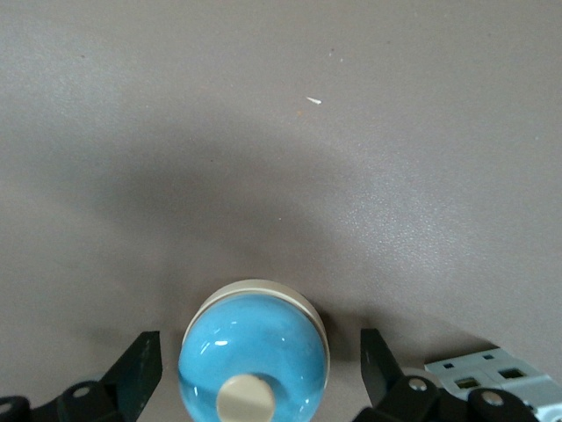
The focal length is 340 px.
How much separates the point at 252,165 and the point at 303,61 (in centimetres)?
5.0

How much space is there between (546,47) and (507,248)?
0.286 ft

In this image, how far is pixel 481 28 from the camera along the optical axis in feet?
0.471

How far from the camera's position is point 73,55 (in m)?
0.148

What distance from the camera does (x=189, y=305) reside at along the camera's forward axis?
0.152 meters

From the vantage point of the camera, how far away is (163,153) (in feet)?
0.488

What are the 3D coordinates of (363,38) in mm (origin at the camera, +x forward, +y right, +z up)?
(145, 34, 75)

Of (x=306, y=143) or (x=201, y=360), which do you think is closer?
(x=201, y=360)

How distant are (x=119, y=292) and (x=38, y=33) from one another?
0.119m

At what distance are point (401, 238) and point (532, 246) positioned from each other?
5.7 centimetres

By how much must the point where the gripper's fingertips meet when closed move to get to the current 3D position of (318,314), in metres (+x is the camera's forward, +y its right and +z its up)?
(-0.013, 0.026, 0.014)

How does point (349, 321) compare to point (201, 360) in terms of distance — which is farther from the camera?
point (349, 321)

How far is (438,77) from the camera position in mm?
145

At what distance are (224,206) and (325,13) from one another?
0.307 feet

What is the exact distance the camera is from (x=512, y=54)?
144 millimetres

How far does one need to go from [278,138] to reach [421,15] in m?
0.080

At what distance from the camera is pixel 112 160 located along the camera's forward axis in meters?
0.149

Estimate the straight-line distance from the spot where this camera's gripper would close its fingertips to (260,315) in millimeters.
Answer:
43

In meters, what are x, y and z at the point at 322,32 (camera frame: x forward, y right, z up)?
(0.145, 0.017, 0.077)

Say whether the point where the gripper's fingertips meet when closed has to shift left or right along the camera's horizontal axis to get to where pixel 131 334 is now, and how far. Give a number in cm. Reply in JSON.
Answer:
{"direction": "left", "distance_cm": 5.8}

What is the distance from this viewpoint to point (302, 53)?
14.6 cm

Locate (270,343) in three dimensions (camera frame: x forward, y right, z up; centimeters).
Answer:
(12.0, -0.5, -4.6)

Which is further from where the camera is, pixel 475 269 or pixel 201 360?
pixel 475 269

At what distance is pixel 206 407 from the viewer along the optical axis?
120 millimetres
